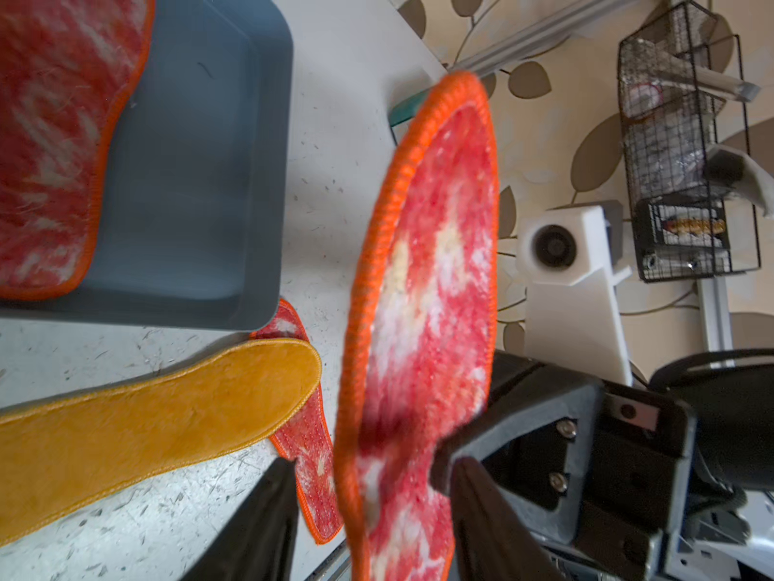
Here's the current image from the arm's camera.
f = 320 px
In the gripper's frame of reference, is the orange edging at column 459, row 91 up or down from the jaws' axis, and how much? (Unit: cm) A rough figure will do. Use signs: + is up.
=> +9
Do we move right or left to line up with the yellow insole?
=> left
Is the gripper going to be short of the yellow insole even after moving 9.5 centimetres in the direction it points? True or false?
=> False
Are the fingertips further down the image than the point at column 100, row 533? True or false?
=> False
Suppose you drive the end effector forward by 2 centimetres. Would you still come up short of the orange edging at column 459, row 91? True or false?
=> True
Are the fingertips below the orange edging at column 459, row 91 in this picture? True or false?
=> True
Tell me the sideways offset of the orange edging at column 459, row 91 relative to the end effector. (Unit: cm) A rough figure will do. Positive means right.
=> +2
